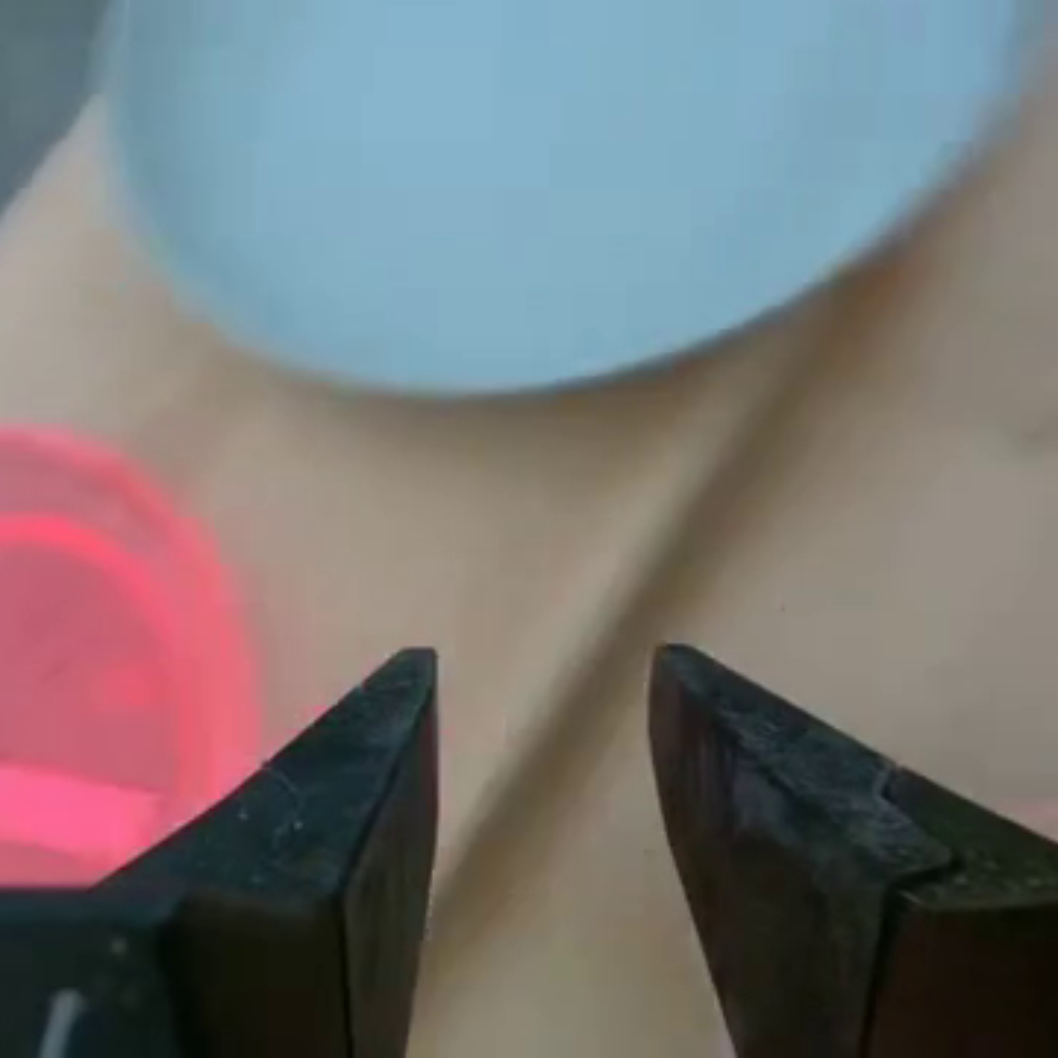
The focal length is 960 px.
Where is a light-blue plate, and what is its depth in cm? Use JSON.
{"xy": [477, 195], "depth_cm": 19.0}
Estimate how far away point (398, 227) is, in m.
0.19
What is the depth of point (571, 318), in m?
0.17
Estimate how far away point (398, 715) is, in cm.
8.7
